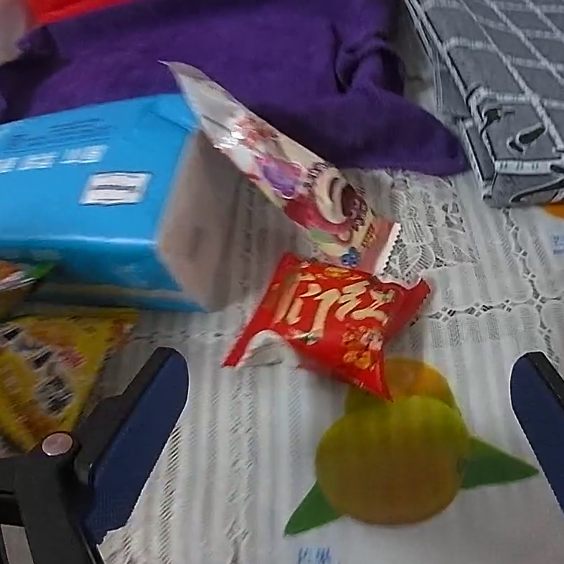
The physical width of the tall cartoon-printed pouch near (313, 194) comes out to 2.4 centimetres.
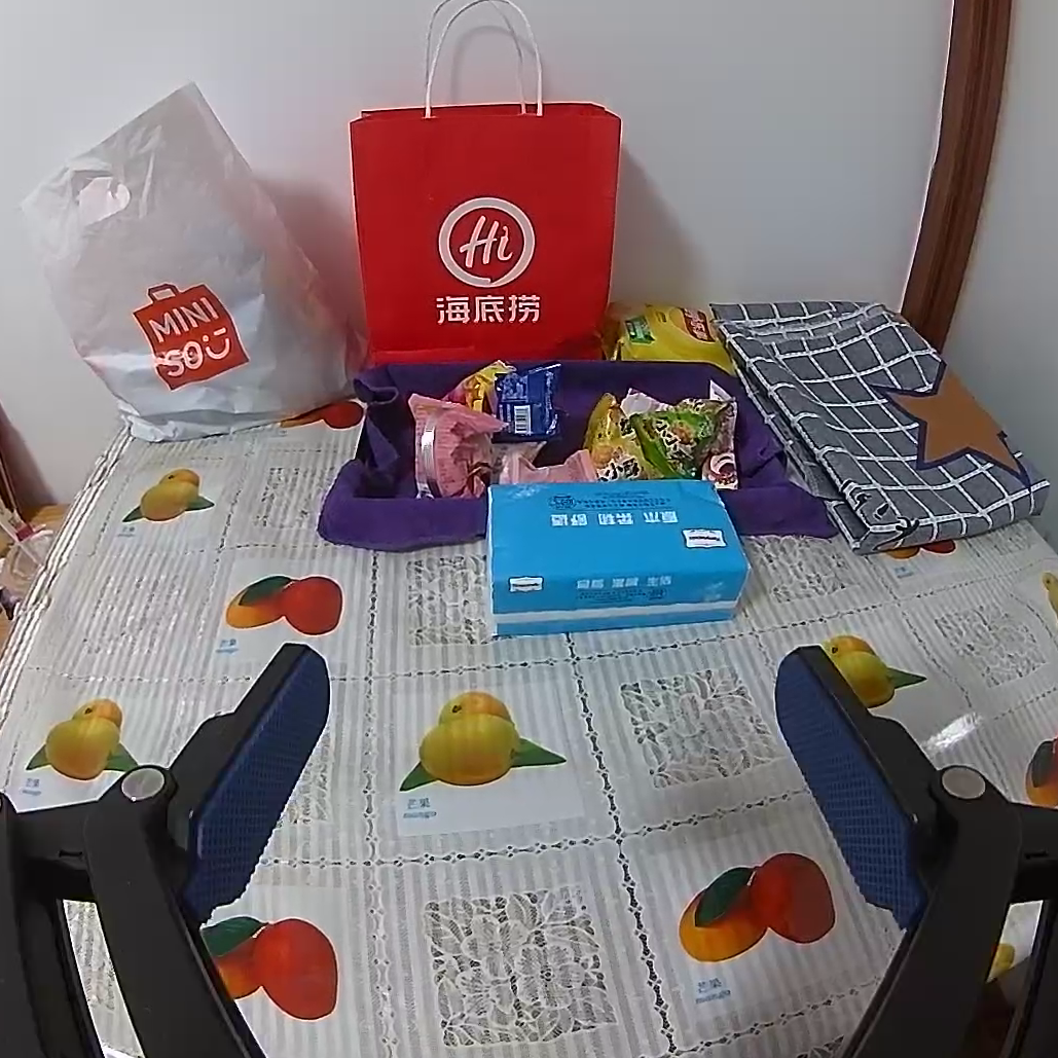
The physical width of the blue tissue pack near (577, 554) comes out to 9.2 centimetres.
